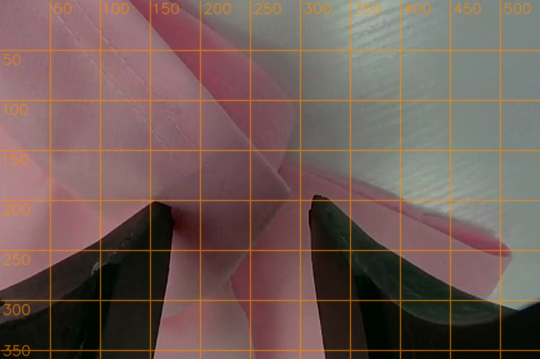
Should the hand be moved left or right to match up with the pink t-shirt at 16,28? left
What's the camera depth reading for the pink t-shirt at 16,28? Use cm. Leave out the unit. 14.3
